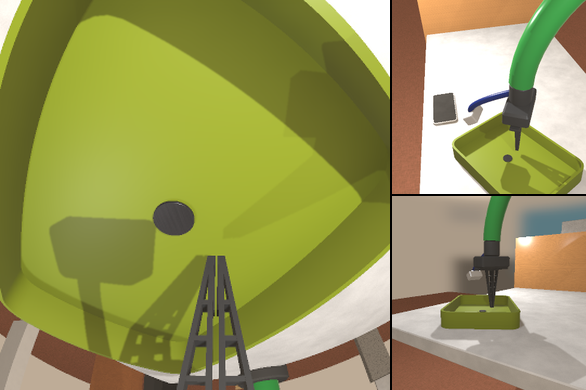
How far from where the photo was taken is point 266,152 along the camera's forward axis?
0.343 feet

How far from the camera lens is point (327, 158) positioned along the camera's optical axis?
10.4cm

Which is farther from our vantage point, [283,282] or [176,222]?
[283,282]

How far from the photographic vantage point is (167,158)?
0.354ft

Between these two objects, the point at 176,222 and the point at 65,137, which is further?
the point at 176,222

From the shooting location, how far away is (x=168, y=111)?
9.6cm

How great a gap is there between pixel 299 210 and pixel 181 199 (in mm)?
66

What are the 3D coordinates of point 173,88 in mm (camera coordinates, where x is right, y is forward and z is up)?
(-10, 91, 45)

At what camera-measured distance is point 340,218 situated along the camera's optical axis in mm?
124

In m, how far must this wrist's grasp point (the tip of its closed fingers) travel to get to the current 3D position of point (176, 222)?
0.03

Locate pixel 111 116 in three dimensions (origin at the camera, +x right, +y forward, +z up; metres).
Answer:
(-0.039, 0.097, 0.035)

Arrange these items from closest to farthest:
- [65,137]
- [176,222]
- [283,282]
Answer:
[65,137] → [176,222] → [283,282]

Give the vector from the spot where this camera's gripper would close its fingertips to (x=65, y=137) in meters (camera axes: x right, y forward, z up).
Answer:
(-0.077, -0.020, 0.064)

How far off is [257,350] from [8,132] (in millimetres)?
317

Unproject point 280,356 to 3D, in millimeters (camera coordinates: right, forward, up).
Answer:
(117, 261, -235)

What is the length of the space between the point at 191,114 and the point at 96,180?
60mm

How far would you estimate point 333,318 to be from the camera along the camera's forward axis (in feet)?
0.66

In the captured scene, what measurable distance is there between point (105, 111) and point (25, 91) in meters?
0.04

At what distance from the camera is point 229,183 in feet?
0.37

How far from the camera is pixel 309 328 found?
21.2 cm

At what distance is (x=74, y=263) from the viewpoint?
0.495ft

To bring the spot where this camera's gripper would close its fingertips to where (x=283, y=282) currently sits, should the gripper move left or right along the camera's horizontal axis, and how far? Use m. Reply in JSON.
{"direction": "right", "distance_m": 0.050}

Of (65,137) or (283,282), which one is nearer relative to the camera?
(65,137)

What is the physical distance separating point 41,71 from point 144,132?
0.184 ft

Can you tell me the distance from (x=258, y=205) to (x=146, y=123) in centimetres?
7.0

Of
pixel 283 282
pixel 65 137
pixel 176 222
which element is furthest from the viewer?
pixel 283 282
